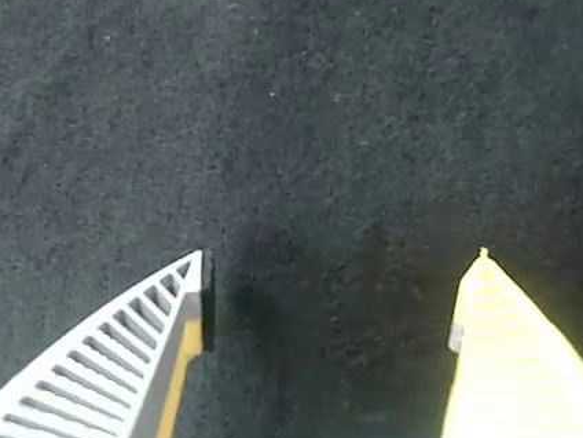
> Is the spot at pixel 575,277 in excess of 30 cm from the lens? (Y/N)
N
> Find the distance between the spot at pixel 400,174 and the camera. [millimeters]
128 mm
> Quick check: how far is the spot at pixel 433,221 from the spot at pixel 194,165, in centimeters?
5 cm
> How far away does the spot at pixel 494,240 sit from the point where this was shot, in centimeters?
12 cm
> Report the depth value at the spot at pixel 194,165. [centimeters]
14 cm
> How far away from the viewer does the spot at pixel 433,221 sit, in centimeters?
13 cm
